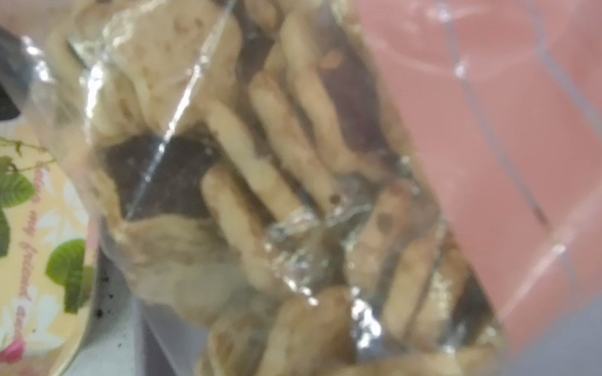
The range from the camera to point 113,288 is 10.6 centimeters.
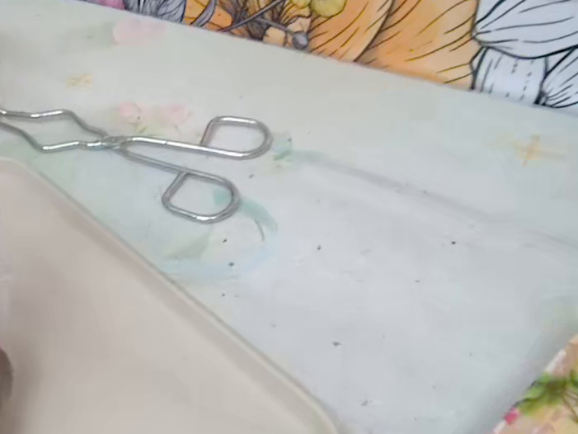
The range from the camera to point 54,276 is 29.2 centimeters.
